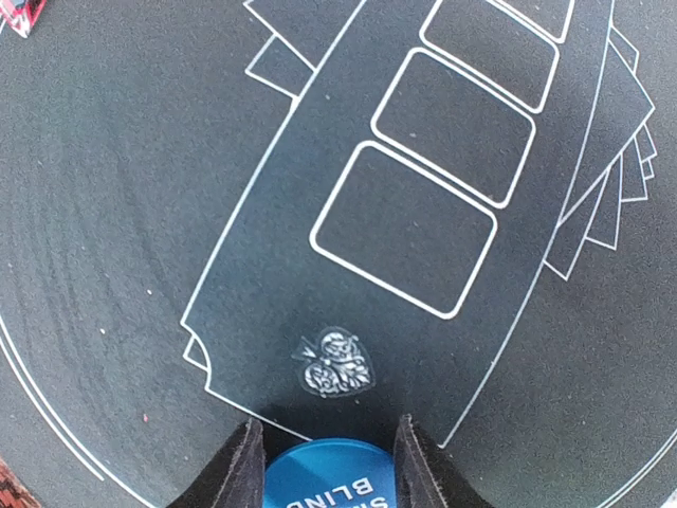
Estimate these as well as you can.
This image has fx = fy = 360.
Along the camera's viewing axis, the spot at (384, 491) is 8.8 cm out.
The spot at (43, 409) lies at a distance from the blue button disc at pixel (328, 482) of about 10.0 cm.
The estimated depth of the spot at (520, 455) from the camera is 10.0 cm.
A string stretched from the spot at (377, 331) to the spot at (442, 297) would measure 2.0 cm.
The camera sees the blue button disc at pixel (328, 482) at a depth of 8.7 cm.
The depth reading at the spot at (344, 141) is 9.4 cm.
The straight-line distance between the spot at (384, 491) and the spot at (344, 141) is 9.9 cm.
